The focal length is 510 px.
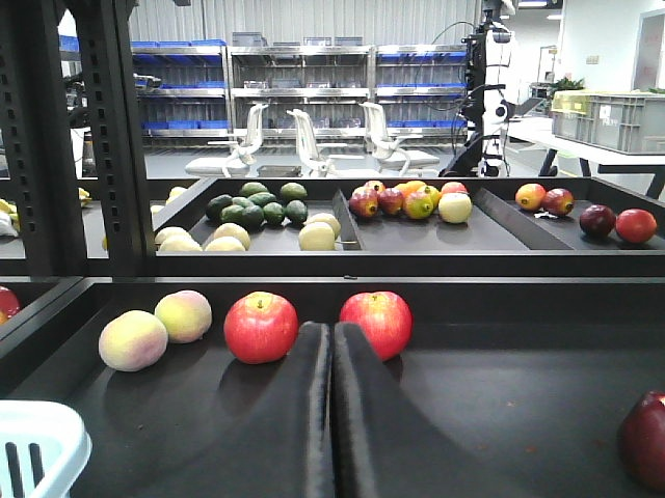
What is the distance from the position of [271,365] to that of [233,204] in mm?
715

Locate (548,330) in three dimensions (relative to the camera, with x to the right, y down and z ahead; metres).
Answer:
(0.329, 0.146, 0.779)

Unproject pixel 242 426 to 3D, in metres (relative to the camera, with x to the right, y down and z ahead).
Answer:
(-0.013, 0.028, 0.075)

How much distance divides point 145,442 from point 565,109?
2.474m

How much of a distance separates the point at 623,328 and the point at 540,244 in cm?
34.0

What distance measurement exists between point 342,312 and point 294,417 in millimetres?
640

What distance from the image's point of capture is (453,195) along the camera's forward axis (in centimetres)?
132.9

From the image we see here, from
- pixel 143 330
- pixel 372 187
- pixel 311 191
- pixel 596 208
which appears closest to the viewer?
pixel 143 330

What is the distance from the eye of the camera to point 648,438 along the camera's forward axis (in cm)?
45.7

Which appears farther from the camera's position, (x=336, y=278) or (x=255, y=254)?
(x=255, y=254)

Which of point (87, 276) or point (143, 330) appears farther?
point (87, 276)

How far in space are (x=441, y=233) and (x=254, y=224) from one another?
45.9 centimetres

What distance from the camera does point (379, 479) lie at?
61 millimetres

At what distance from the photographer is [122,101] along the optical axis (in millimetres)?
772

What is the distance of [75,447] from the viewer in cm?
31.7

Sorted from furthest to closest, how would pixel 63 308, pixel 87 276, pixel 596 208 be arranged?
pixel 596 208 > pixel 87 276 > pixel 63 308

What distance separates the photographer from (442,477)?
62 mm

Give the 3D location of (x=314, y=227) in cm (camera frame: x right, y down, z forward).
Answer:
(-3.2, -1.2, 104.4)

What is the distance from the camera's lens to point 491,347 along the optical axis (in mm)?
734

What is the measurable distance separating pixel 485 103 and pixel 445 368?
1.792 meters

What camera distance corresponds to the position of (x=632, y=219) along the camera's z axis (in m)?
1.129

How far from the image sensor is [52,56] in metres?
0.785
